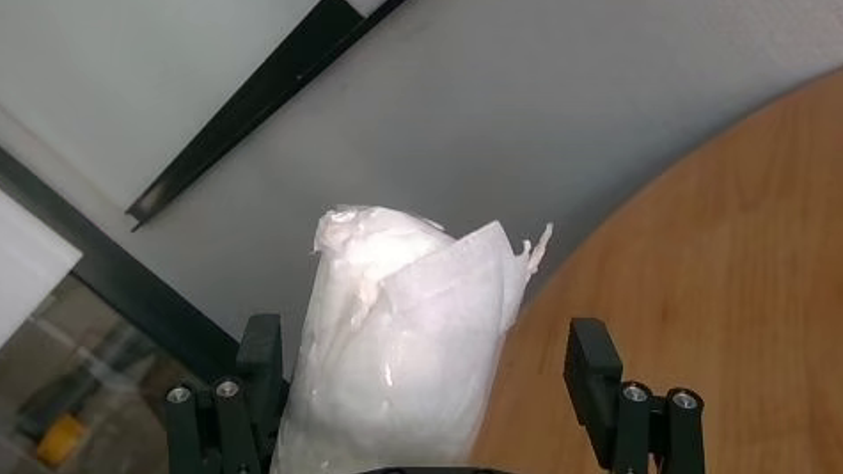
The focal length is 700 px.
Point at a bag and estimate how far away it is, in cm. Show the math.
Location: (396, 345)
Edges: (303, 336), (494, 373)
Apparent span = √((494 − 303)² + (373 − 336)²) = 195 px
Real span ≈ 4.2 cm
Distance = focal length × real span ÷ apparent span = 700 × 4.2 ÷ 195 = 15.1 cm
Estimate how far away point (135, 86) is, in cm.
122.7
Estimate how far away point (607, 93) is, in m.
0.631
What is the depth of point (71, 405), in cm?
347.6
